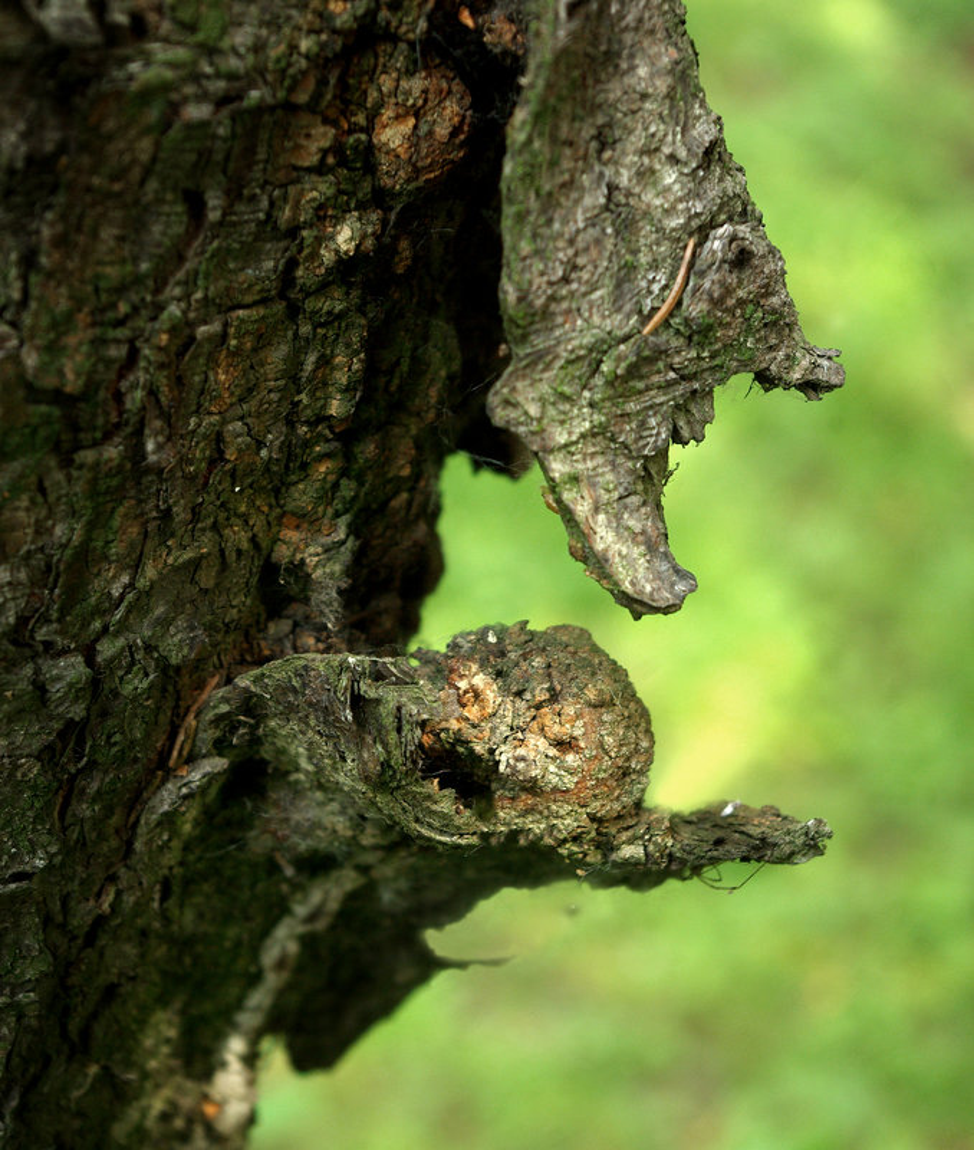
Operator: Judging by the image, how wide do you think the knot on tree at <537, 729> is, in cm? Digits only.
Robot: 4.7
